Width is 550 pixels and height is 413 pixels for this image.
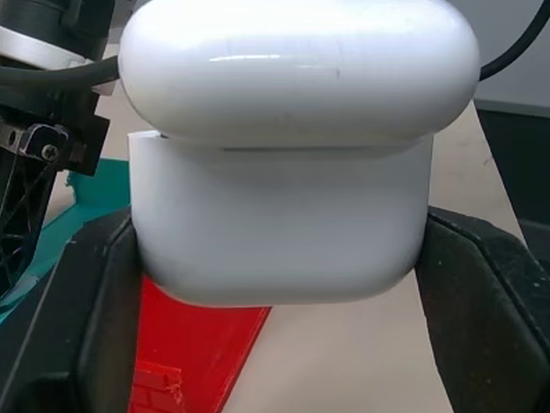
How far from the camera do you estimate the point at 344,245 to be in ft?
0.29

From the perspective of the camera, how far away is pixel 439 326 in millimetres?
87

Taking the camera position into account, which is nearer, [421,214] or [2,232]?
[421,214]

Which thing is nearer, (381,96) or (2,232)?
(381,96)

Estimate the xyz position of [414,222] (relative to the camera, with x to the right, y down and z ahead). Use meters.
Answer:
(0.022, 0.003, 0.091)

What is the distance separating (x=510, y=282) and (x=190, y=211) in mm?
45

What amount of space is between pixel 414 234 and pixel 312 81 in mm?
35

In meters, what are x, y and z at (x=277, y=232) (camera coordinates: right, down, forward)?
(0.000, 0.004, 0.086)

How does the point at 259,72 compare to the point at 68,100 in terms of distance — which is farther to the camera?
the point at 68,100

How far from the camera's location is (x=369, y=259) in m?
0.09

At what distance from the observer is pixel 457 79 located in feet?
0.24

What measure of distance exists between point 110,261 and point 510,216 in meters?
0.30

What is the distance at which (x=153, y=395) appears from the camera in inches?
6.71

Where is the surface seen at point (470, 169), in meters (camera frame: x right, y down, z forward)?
(0.132, -0.025, 0.383)

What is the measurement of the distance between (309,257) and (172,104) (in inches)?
1.33

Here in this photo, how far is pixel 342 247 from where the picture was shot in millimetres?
88

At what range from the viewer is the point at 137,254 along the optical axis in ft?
0.30

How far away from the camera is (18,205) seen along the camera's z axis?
0.703 feet

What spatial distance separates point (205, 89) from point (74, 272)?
0.03 m

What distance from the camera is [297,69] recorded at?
0.07 meters

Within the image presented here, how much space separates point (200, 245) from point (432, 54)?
0.04 meters
